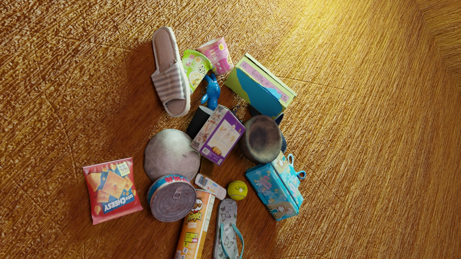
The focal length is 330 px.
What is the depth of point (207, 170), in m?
1.02
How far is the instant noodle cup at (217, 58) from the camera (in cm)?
108.7
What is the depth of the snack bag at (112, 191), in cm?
84.7
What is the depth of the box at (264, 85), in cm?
111.6
